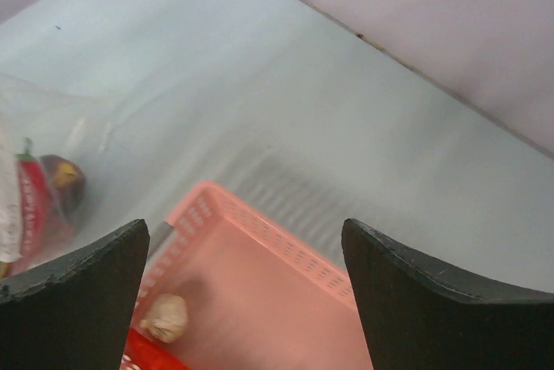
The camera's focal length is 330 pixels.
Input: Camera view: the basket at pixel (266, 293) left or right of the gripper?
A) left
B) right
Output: B)
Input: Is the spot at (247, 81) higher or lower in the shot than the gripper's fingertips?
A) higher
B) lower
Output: A)
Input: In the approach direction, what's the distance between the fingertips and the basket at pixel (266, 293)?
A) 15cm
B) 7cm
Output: B)
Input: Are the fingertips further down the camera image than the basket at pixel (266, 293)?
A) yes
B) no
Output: B)
